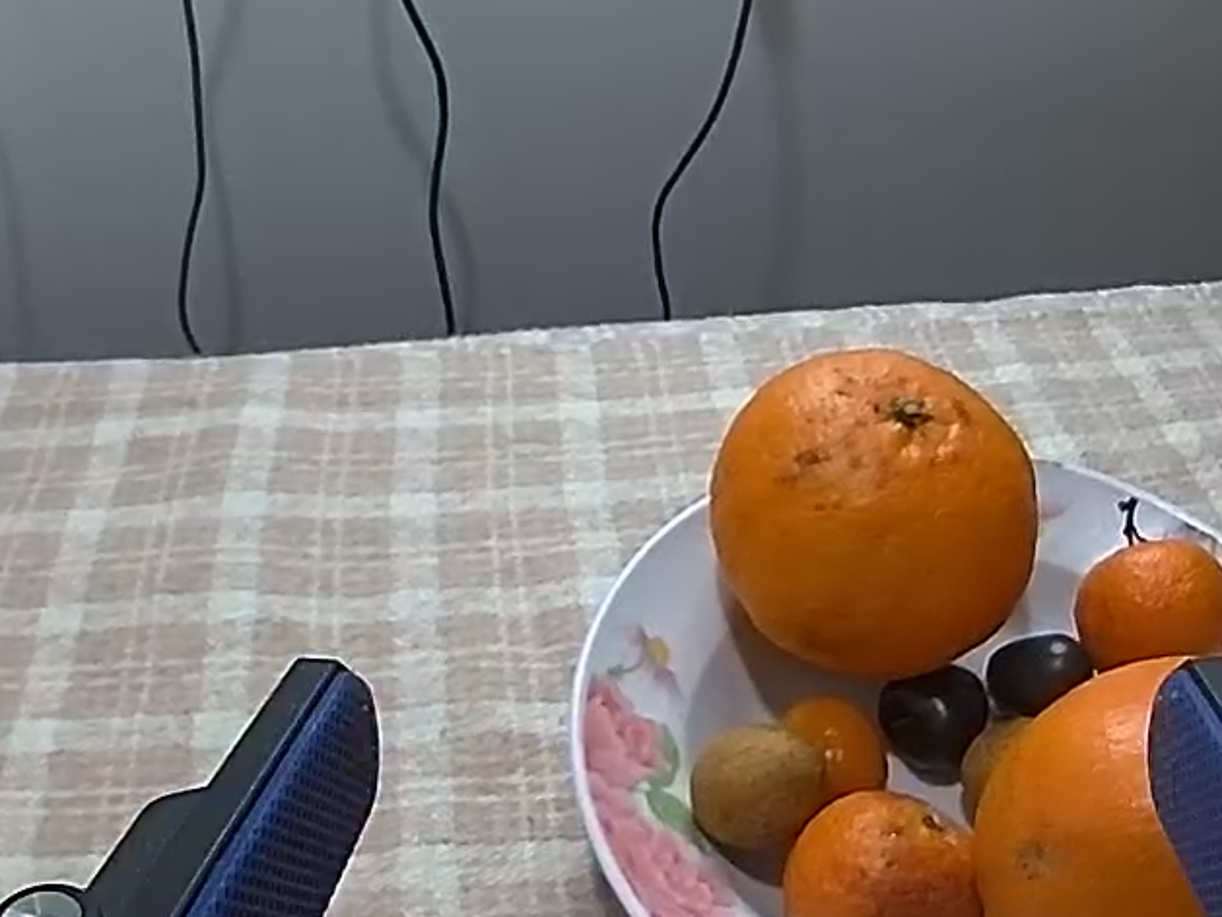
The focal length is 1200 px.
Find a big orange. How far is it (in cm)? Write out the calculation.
Pixel: (871, 513)
Endpoints: (875, 348), (875, 682)
Apparent size = 682 − 348 = 334 px
Real size ≈ 7.2 cm
Distance = focal length × real size / apparent size = 1200 × 7.2 / 334 = 25.9 cm
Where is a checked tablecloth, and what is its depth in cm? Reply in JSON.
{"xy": [8, 581], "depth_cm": 27.2}
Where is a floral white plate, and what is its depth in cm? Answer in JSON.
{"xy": [649, 677], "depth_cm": 24.9}
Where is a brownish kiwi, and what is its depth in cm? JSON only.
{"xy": [754, 785], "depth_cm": 21.8}
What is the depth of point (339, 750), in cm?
9.8
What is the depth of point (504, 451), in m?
0.342
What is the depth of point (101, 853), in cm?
21.5
